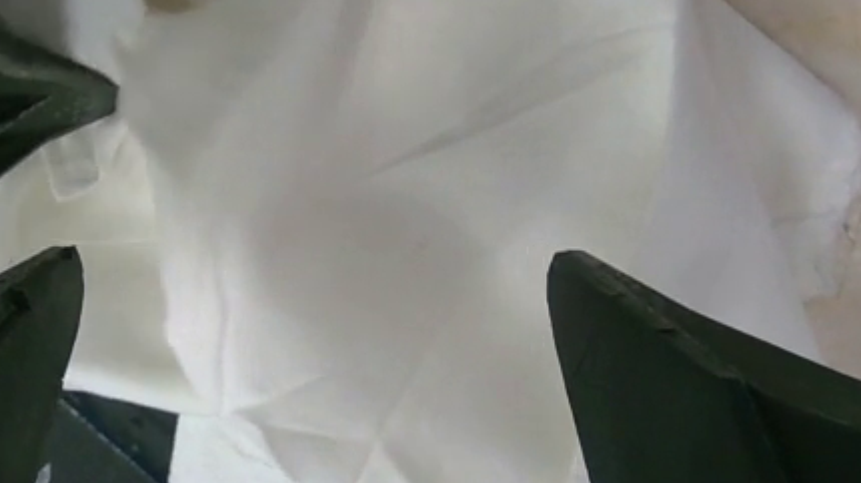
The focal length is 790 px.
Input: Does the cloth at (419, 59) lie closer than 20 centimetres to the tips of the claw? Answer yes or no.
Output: Yes
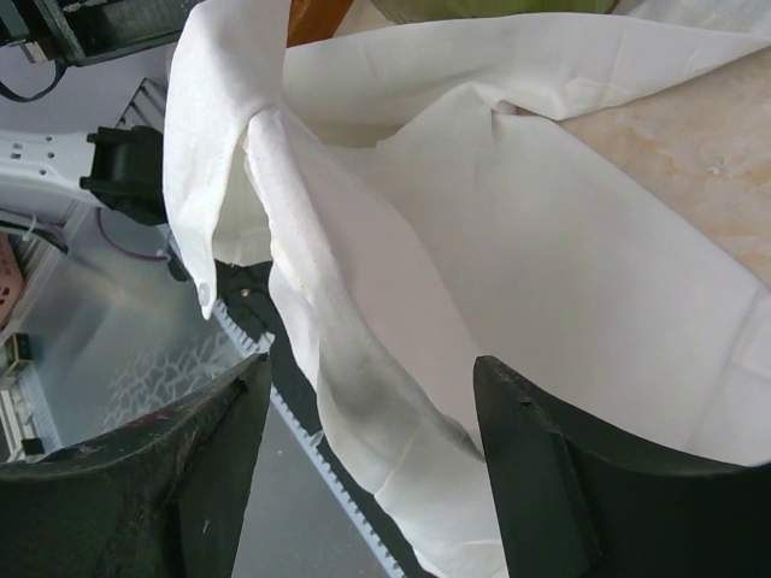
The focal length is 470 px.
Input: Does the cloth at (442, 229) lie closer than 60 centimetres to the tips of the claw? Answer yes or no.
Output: Yes
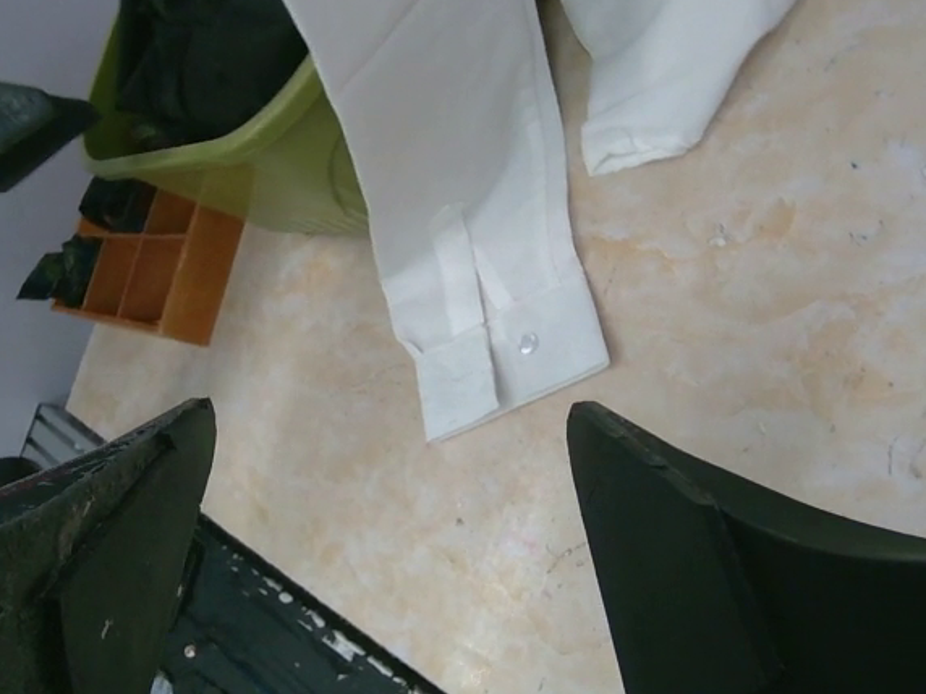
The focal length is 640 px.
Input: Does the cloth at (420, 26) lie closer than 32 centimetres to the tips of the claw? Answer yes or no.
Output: Yes
